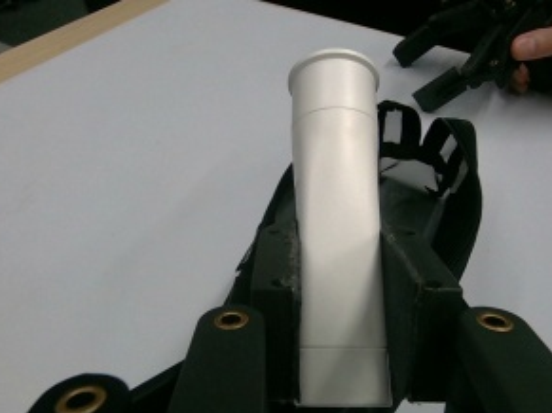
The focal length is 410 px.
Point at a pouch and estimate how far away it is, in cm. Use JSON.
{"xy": [450, 179], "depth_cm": 26.7}
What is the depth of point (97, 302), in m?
0.228
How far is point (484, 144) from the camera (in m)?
0.336
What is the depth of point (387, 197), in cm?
28.9
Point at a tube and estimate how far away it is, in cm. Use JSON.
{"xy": [336, 190], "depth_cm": 10.6}
